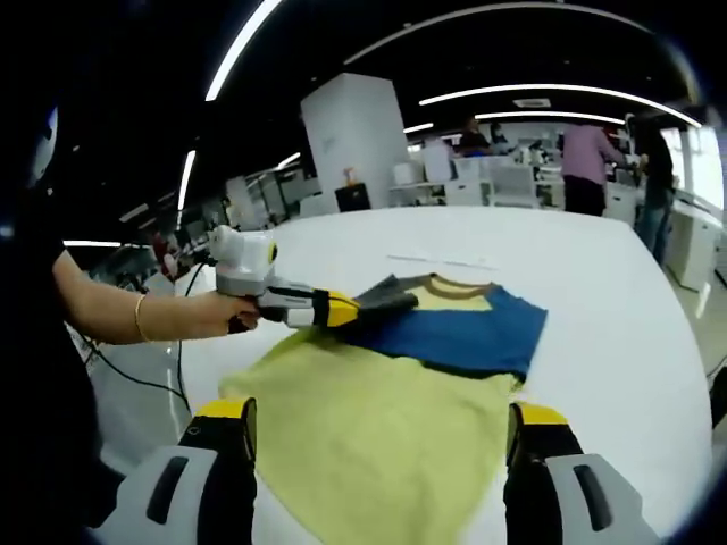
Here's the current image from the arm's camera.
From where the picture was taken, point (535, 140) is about 158.2 in away.
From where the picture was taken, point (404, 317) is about 14.7 in away.
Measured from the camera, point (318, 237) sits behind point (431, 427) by 33.3 in.
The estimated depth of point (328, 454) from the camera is 7.8 in.
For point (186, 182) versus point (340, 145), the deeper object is point (186, 182).
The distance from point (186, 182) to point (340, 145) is 144.6 in.
